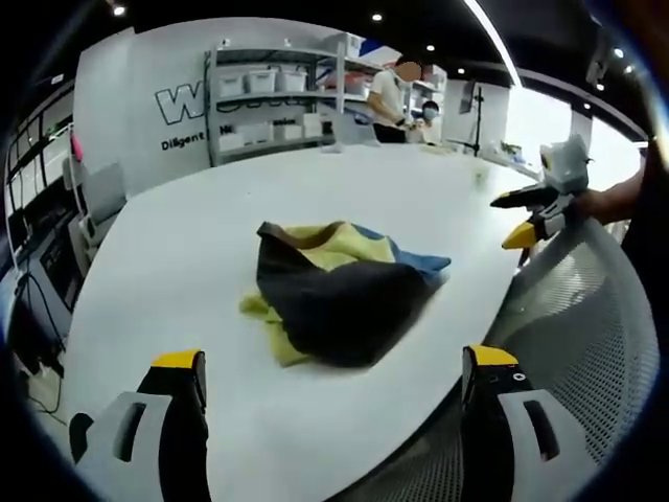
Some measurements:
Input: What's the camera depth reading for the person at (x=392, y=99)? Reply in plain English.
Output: The picture puts the person at (x=392, y=99) at a depth of 1.53 m.
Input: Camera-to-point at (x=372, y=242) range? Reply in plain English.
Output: The estimated depth of the point at (x=372, y=242) from the camera is 0.27 m.
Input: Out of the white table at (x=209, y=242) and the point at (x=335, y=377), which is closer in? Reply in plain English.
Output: Between the white table at (x=209, y=242) and the point at (x=335, y=377), the one closer to the camera is the point at (x=335, y=377).
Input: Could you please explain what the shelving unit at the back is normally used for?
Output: It is normally used for storing and organizing items.
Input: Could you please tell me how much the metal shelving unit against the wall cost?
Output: The photo can't show its price.
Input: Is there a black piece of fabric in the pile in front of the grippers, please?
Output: Yes, there is.
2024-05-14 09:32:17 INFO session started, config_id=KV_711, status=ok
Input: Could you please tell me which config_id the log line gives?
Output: KV_711
